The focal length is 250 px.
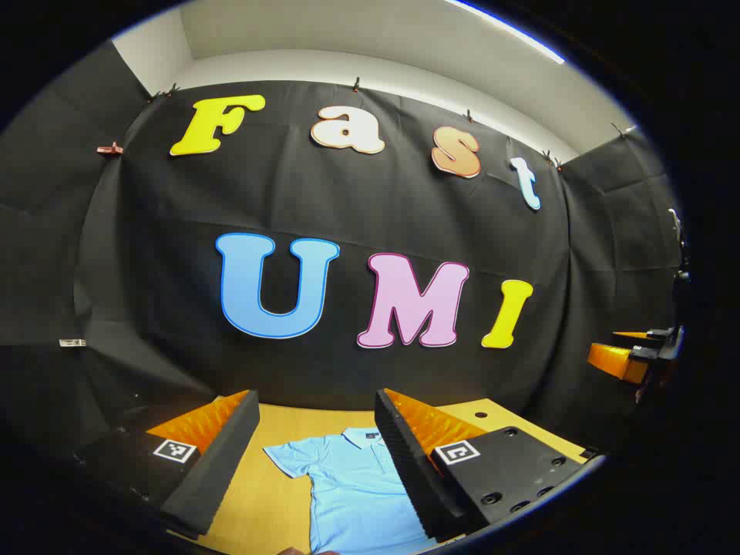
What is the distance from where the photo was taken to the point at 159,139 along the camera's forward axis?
18.41 inches

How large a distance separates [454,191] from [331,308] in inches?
24.18

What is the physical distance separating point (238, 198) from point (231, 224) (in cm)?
8.9

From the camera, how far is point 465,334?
30.93 inches

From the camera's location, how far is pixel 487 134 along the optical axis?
2.961 feet

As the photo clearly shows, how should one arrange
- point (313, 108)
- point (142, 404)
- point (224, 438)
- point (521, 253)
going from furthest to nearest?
point (521, 253), point (313, 108), point (142, 404), point (224, 438)

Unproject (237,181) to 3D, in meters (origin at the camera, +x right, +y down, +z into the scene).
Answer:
(-0.361, -0.316, 0.574)

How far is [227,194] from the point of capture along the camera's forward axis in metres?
0.56

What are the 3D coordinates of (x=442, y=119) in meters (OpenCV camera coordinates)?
(0.367, -0.777, 0.842)

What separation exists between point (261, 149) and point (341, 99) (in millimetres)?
433

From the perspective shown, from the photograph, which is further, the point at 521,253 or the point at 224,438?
the point at 521,253

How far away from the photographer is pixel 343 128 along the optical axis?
2.310 feet

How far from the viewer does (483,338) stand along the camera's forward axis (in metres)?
0.81

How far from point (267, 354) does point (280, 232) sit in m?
0.40

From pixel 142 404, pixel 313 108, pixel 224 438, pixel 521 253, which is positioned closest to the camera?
pixel 224 438

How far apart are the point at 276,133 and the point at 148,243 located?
558mm

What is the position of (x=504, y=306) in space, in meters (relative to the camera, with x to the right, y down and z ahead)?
(0.511, 0.116, 0.822)

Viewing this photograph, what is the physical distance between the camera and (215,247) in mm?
556

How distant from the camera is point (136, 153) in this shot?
0.44m

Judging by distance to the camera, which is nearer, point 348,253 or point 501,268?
point 348,253

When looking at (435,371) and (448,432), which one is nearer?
(448,432)

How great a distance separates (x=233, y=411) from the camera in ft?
0.33

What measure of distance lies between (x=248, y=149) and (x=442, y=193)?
64.2cm
